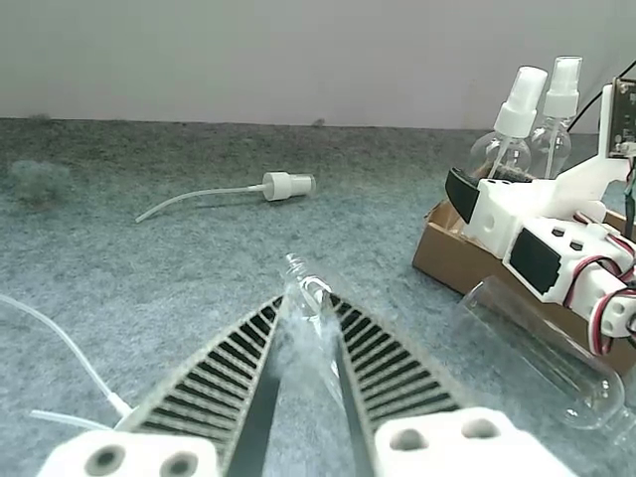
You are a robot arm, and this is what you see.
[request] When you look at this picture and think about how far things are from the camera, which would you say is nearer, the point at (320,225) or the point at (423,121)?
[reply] The point at (320,225).
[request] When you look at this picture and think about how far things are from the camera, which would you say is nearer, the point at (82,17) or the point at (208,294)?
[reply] The point at (208,294).
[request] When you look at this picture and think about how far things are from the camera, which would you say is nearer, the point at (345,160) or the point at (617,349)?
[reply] The point at (617,349).
